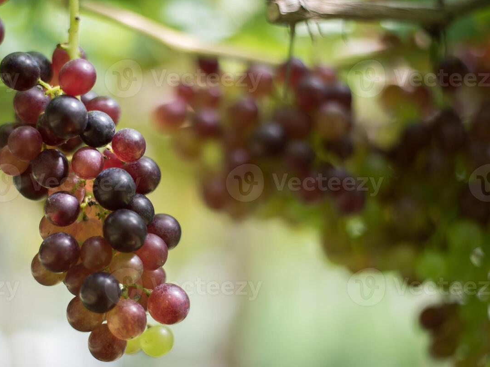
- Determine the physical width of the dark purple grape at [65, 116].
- roughly 1.8 centimeters
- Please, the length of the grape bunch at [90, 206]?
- roughly 13.9 centimeters
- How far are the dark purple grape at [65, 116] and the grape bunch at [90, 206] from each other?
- roughly 4.4 centimeters
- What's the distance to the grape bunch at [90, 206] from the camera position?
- roughly 32.3 centimeters
